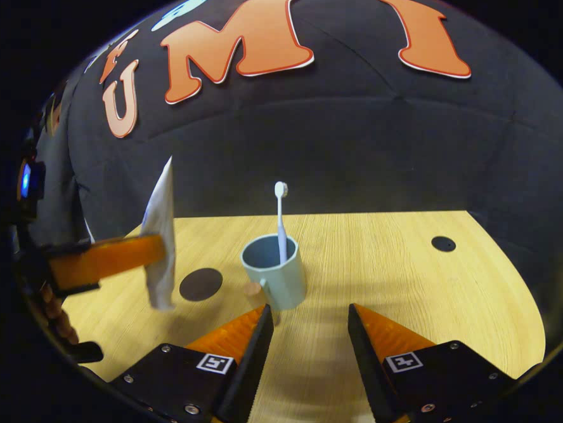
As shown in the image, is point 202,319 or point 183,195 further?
point 183,195

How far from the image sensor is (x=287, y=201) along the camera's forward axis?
0.488m

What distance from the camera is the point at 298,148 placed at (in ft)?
1.317

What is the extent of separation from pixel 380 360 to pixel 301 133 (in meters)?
0.408

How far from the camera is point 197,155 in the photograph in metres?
0.477

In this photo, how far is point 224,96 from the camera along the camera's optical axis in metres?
0.365

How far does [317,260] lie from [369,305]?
0.429ft

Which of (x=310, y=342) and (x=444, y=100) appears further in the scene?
(x=444, y=100)

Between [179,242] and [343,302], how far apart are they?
44.4 cm

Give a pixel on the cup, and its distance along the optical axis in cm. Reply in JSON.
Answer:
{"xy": [274, 270], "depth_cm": 21.9}

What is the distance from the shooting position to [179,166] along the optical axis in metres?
0.517

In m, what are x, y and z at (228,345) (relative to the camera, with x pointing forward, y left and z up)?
(0.086, 0.032, -0.082)

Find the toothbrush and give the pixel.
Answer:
[282,243]

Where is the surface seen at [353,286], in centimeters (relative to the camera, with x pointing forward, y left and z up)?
(26.7, -10.4, -12.4)

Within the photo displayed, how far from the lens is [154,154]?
0.515 m

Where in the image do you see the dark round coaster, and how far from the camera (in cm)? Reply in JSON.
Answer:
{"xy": [201, 284], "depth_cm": 33.5}

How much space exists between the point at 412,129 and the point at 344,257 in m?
0.307

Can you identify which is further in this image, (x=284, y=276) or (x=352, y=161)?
(x=352, y=161)

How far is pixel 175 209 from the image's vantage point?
2.070 ft

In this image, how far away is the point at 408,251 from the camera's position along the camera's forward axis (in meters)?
0.299

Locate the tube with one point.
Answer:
(162, 280)
